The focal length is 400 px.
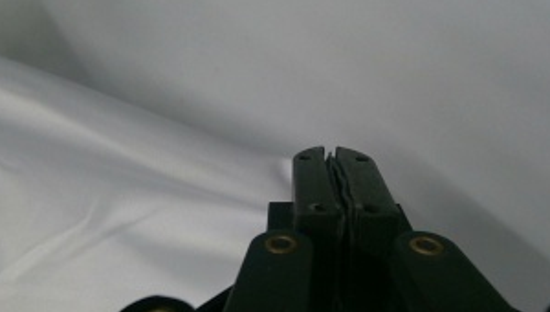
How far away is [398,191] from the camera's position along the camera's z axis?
12.8cm

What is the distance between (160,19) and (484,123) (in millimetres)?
161

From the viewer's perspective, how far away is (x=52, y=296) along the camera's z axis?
15.9 cm

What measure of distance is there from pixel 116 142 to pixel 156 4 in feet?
0.286

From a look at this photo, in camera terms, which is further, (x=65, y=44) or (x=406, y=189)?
(x=65, y=44)

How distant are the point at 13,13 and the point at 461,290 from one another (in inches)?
12.07

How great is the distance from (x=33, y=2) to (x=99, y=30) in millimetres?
78

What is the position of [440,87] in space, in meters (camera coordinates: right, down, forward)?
(0.058, -0.024, 0.137)

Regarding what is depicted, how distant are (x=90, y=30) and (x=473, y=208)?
0.696 ft

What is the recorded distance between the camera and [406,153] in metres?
0.132

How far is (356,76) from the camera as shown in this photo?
0.151m

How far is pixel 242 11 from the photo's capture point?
186 mm

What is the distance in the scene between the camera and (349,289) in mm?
80

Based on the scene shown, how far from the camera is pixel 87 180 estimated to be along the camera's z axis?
0.171 metres

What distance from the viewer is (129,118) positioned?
0.169m

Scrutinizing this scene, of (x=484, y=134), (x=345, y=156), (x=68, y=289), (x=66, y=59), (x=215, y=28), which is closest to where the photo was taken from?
(x=345, y=156)

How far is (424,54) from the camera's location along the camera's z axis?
144mm

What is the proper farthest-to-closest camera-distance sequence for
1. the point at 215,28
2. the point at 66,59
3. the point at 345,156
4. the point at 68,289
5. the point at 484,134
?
the point at 66,59
the point at 215,28
the point at 68,289
the point at 484,134
the point at 345,156

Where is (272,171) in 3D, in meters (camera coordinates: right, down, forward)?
(-0.001, 0.005, 0.136)

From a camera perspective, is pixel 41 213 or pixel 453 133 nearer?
pixel 453 133

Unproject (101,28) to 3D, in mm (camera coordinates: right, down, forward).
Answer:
(-95, -70, 220)

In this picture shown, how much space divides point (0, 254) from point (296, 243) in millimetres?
166

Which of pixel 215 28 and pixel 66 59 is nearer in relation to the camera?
pixel 215 28
